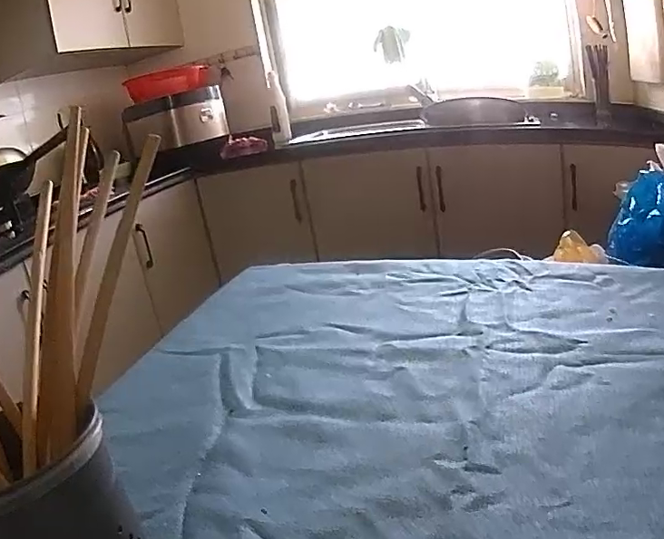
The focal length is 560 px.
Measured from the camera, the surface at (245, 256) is 180.7 cm away.
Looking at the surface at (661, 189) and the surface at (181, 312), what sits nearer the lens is the surface at (661, 189).
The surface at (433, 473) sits 29.7 cm from the camera.
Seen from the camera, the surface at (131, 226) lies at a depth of 23.2 cm.
